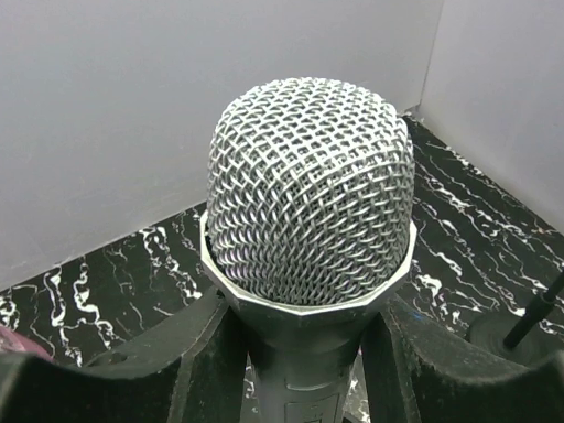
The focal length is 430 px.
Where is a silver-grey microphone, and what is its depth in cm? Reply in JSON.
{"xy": [308, 229], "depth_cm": 7.6}
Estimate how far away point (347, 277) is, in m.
0.084
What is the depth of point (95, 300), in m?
0.658
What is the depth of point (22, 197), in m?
0.595
